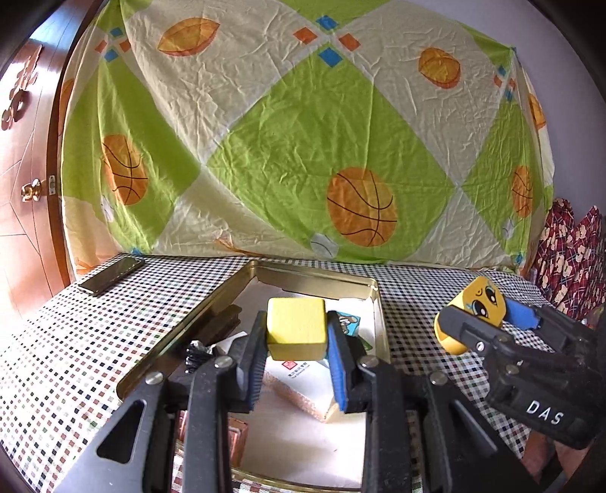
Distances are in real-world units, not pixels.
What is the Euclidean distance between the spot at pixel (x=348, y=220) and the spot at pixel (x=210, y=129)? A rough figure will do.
Approx. 318mm.

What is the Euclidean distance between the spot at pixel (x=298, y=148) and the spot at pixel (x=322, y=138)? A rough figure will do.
Approx. 48mm.

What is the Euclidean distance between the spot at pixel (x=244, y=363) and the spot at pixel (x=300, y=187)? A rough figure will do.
Approx. 375mm.

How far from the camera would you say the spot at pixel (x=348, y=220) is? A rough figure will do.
Approx. 438mm.

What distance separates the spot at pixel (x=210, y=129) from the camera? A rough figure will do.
Approx. 360mm.

